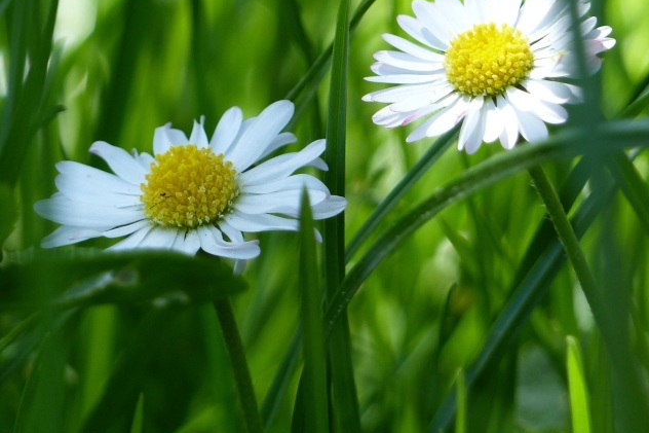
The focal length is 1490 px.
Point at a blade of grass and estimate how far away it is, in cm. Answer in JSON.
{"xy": [337, 271], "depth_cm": 11.7}
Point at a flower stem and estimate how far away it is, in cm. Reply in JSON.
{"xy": [254, 421], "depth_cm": 10.8}
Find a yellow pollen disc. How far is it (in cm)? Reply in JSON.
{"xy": [188, 187], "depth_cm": 11.3}
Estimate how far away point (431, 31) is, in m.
0.12
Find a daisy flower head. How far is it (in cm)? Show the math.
Pixel: (193, 188)
Edge pixels: (38, 212), (323, 170)
Size in pixels = √((323 - 38)² + (212 - 170)²) = 288 px
Actual size ≈ 2.2 cm
Depth = focal length · actual size / size in pixels = 1490 · 2.2 / 288 = 11.4 cm
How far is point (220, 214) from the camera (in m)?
0.11
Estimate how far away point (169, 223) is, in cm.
11.3
